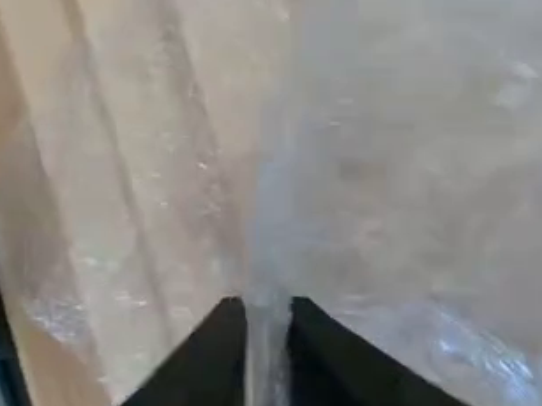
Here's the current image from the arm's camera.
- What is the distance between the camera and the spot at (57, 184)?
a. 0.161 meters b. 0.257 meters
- b. 0.257 meters
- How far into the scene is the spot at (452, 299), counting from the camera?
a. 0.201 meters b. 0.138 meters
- a. 0.201 meters
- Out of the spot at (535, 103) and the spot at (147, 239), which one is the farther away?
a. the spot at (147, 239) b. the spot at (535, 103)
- a. the spot at (147, 239)
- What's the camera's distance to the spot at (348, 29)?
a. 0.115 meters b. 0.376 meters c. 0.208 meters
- c. 0.208 meters
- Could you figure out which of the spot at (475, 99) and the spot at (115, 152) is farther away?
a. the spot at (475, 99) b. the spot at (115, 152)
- b. the spot at (115, 152)
